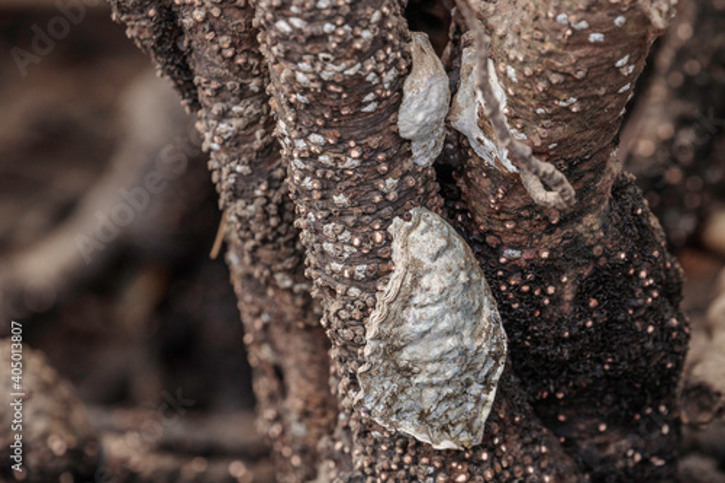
**Could you tell me how long the small oyster shell at column 434, row 338 is in the real world?**
2.2 inches

**need width of the small oyster shell at column 434, row 338**
1.3 inches

**Depth estimate for the small oyster shell at column 434, row 338, please.**
10.4 inches

